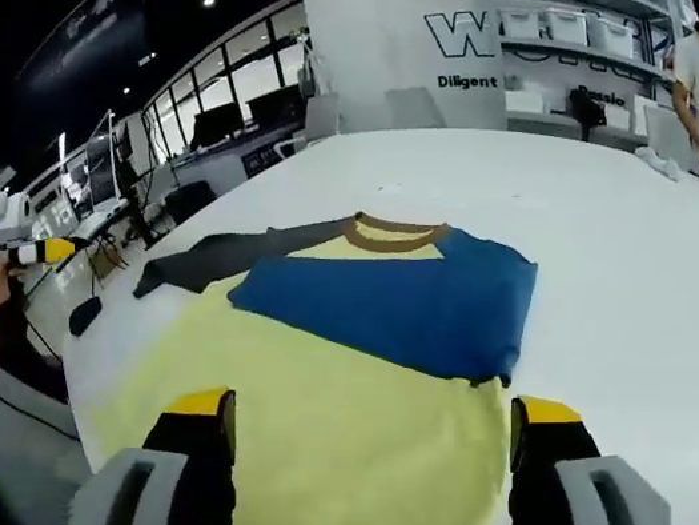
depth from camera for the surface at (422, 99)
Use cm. 176.5 centimeters.
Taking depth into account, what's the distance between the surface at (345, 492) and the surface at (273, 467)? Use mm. 52 millimeters.
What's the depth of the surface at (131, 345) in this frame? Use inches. 10.9 inches.
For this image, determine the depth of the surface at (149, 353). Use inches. 10.1 inches.
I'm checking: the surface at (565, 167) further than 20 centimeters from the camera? Yes.
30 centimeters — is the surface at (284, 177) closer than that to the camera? No.
